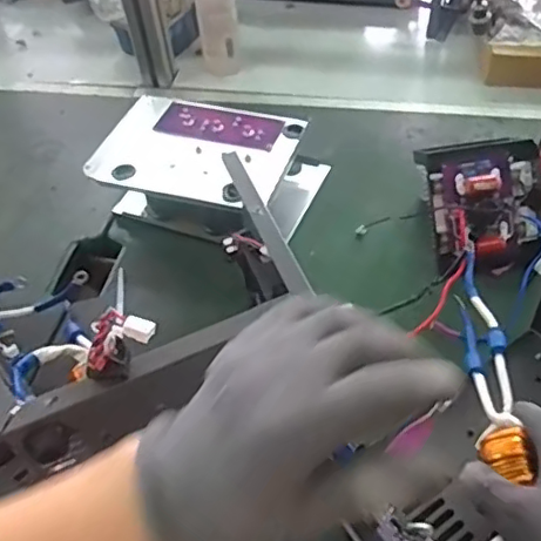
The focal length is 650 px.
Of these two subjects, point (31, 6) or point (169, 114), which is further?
point (31, 6)

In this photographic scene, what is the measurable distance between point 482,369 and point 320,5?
74.4 cm

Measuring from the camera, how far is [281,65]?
3.073 feet

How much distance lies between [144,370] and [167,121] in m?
0.376

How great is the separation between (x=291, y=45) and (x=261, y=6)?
0.375 ft

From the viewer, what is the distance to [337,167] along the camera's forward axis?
739 millimetres

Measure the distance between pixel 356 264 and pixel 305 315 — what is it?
0.358m

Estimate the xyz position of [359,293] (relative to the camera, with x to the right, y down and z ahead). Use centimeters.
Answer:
(8.8, 2.3, 64.0)

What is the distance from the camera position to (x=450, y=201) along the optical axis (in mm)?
612

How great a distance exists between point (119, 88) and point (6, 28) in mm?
307

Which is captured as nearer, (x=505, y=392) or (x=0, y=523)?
(x=0, y=523)

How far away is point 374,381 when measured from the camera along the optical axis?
0.274m

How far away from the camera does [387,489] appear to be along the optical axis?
0.264m

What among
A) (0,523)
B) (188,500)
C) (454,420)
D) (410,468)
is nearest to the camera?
(410,468)

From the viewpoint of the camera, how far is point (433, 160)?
609 millimetres

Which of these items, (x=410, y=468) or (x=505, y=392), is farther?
(x=505, y=392)

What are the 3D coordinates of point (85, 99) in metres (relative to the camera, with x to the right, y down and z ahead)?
(-0.250, -0.233, 0.894)

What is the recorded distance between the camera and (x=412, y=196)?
704 millimetres

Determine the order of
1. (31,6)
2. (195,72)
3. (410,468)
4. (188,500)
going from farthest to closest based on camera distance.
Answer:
(31,6)
(195,72)
(188,500)
(410,468)

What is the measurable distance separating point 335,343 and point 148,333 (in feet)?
0.351

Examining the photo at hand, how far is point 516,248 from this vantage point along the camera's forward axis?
0.622 m

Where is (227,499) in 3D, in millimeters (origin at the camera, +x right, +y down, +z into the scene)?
(-17, 95, 286)

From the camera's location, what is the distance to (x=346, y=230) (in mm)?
690
